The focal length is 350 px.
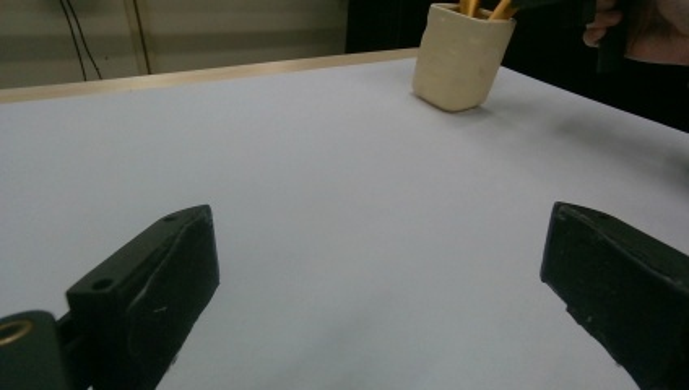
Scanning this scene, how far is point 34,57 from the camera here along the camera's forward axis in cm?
112.6

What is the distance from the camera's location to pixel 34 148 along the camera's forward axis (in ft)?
0.900

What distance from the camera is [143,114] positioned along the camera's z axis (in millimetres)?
337

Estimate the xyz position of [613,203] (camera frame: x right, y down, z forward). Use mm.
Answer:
(248, 8, 323)

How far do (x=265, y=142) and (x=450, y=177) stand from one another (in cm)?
17.3

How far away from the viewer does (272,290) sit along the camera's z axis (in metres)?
0.201

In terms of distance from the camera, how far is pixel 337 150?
13.10 inches

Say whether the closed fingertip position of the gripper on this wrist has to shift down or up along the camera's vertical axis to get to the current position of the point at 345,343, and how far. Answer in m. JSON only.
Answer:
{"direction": "down", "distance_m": 0.069}

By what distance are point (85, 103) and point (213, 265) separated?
13.92 inches

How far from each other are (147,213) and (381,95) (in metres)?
0.319

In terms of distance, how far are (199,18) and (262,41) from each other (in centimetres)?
30.0

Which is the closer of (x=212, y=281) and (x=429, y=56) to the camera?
(x=212, y=281)

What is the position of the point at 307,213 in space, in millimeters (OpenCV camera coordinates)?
(-27, 13, 257)

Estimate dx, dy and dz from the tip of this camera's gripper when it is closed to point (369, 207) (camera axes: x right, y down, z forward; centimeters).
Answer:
(0.9, 0.2, 15.9)

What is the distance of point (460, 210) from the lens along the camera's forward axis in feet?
0.932

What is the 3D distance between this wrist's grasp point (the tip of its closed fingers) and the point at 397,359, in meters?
0.101

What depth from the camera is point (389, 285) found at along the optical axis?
21.5 cm

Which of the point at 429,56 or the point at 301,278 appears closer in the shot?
the point at 301,278

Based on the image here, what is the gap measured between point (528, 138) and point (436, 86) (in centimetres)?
12.5

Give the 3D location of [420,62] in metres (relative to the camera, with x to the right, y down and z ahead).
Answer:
(0.094, -0.166, 0.440)

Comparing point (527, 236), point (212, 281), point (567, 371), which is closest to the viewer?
point (212, 281)

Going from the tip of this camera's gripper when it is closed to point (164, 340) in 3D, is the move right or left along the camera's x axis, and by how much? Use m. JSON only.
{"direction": "left", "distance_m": 0.044}

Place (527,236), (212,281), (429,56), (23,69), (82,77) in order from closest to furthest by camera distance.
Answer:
1. (212,281)
2. (527,236)
3. (429,56)
4. (23,69)
5. (82,77)

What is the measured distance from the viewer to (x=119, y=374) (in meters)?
0.059

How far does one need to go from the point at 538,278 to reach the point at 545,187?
0.127 meters

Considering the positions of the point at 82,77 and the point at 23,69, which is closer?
the point at 23,69

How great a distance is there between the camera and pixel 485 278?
0.754ft
